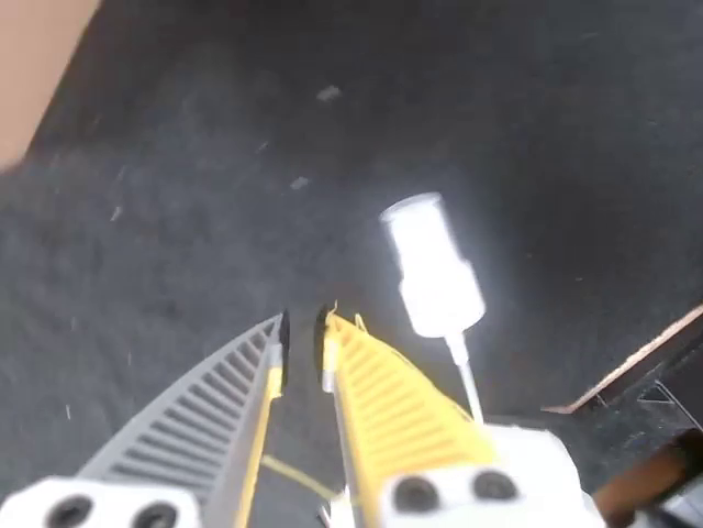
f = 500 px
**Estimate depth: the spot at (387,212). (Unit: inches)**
6.7 in, roughly.

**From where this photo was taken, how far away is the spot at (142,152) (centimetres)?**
16.2 cm.

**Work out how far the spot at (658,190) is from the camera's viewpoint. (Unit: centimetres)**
16.6 cm.

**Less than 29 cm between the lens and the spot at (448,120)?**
Yes.

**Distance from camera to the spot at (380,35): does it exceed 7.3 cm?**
Yes.

